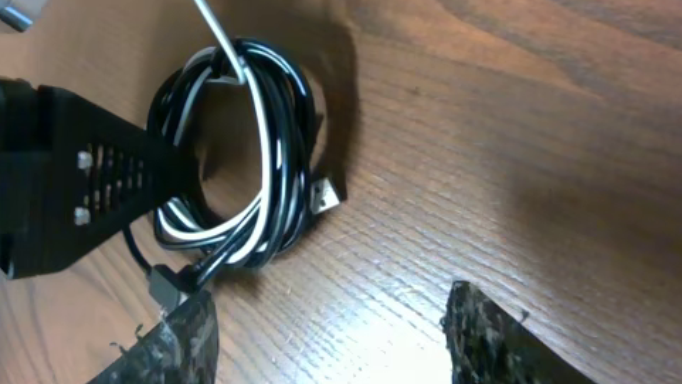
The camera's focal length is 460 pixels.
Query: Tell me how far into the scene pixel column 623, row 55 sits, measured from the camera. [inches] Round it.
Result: 6 in
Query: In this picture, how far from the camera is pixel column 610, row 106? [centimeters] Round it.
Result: 14 cm
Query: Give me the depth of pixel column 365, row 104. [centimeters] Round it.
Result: 18 cm
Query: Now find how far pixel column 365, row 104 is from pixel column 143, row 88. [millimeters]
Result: 150 mm
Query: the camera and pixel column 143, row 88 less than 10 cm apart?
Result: no
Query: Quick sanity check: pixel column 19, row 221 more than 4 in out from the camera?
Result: yes
